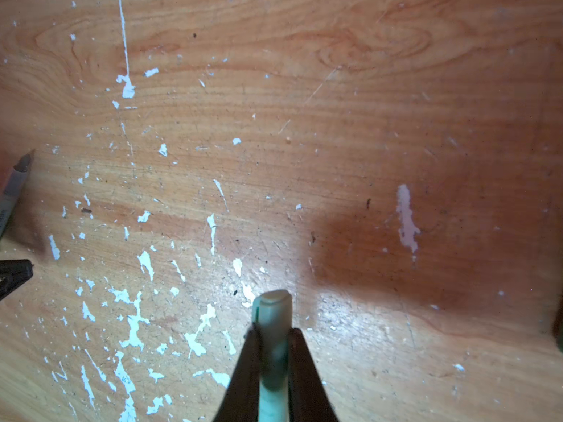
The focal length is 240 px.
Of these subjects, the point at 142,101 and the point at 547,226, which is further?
the point at 142,101

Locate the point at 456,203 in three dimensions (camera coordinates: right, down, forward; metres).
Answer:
(0.073, -0.003, 0.104)

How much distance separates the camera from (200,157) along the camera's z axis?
139mm

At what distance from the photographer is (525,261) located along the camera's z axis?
0.329 feet

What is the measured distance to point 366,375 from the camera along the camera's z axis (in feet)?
0.415

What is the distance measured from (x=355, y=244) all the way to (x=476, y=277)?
0.050 metres

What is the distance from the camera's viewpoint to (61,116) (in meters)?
0.170

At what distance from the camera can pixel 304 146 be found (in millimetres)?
120

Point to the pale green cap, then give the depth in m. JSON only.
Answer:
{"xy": [274, 308], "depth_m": 0.088}

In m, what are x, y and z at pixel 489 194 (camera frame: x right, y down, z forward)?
(0.084, -0.006, 0.100)

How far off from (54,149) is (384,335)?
248mm

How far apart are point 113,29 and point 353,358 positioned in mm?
226

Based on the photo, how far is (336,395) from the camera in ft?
0.437

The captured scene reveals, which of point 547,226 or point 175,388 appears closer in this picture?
point 547,226

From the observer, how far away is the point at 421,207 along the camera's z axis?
10.9 cm

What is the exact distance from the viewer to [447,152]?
10.3 cm

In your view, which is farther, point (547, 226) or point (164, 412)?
point (164, 412)

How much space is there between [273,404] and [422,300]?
3.00 inches
